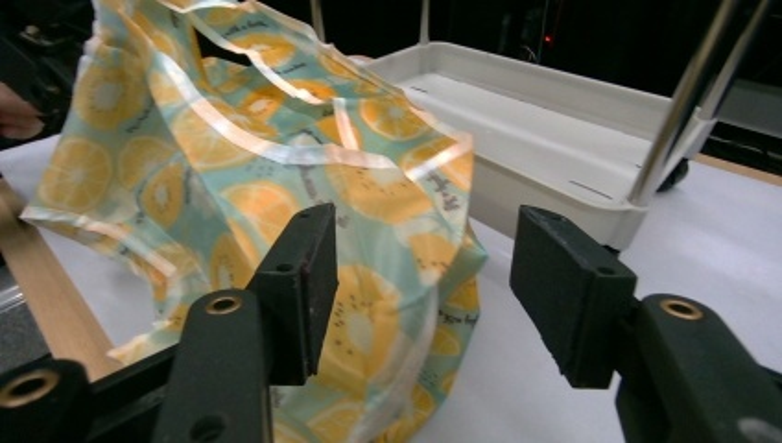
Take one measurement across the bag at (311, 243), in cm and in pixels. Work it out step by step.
Real size ≈ 27.6 cm
Edges: (68, 120), (473, 325)
Size in the image = sqrt((473 - 68)^2 + (325 - 120)^2) = 454 px
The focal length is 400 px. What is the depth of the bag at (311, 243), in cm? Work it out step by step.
Distance from the camera = focal length * real size / size in the image = 400 * 27.6 / 454 = 24.3 cm
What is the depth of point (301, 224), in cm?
9.2
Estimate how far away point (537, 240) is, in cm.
9.2
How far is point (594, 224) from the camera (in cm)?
25.7
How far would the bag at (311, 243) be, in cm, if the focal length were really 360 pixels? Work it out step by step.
Distance from the camera = focal length * real size / size in the image = 360 * 27.6 / 454 = 21.9 cm
